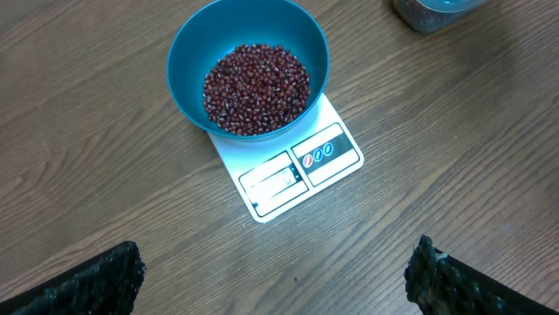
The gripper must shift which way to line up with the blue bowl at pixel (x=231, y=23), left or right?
Left
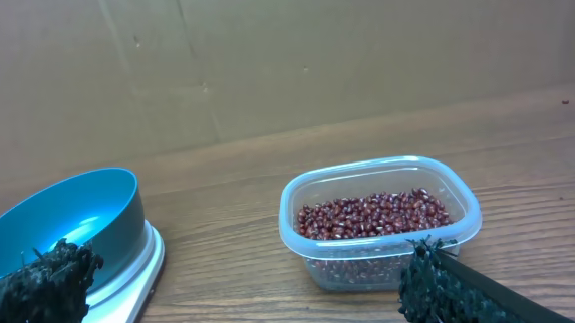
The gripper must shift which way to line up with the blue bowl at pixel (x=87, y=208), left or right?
Left
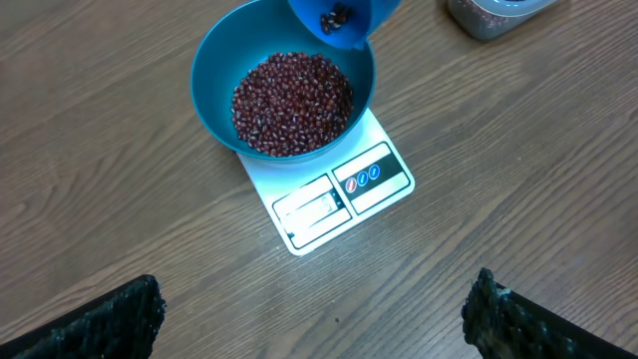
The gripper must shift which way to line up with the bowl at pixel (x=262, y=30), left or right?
Left
